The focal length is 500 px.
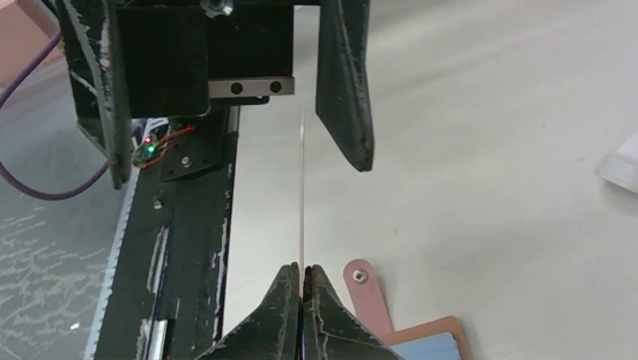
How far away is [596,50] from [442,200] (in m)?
0.18

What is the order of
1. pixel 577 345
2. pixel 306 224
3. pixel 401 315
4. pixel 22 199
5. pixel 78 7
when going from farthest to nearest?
pixel 22 199 > pixel 306 224 > pixel 401 315 > pixel 577 345 > pixel 78 7

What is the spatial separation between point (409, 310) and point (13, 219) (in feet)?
1.62

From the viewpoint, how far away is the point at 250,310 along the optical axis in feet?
1.23

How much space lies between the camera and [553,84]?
41.1cm

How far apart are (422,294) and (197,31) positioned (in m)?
0.22

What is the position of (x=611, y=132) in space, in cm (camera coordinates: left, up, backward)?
(-20.8, 3.4, -36.1)

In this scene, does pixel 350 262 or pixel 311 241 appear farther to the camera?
pixel 311 241

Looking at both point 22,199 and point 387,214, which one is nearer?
point 387,214

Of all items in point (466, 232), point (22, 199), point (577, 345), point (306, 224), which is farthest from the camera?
point (22, 199)

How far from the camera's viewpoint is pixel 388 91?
48.1 cm

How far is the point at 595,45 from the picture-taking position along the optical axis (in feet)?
1.38

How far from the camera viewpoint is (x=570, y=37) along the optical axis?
1.437 ft

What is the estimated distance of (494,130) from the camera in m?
0.40

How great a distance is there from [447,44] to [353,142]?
0.34 m

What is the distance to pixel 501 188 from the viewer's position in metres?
0.36

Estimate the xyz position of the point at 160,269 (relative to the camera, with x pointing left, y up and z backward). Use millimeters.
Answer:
(141, -79, -434)

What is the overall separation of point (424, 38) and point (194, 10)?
13.18 inches

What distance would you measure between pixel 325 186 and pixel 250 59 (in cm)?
19.3

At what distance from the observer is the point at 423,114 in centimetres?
44.4

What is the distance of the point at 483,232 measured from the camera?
346 mm

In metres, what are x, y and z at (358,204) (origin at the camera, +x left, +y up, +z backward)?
(-0.032, -0.020, -0.403)

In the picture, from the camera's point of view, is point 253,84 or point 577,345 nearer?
point 253,84
